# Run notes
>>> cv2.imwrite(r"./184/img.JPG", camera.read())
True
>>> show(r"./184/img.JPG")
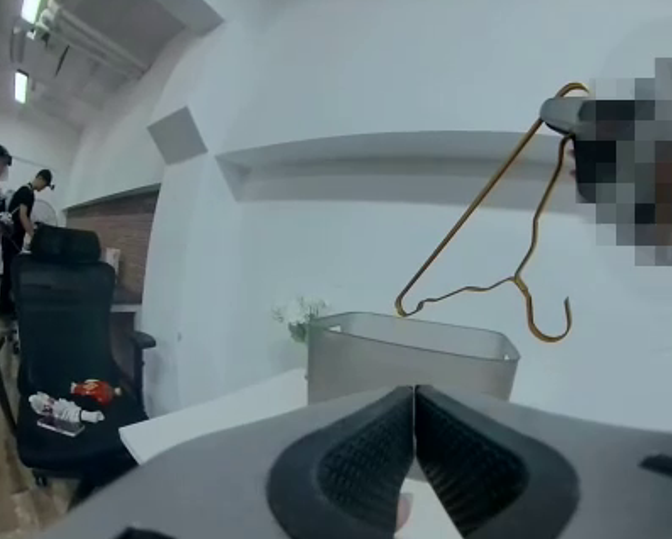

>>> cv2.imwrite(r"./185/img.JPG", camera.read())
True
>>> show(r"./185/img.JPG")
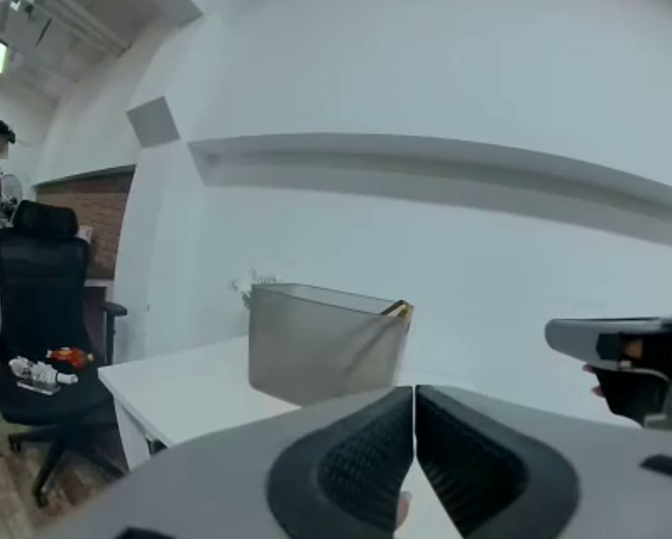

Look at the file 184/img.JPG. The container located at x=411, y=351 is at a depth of 34 centimetres.
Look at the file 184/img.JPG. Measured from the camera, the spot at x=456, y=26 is 55 centimetres away.
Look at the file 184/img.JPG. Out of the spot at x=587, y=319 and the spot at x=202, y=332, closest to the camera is the spot at x=587, y=319.
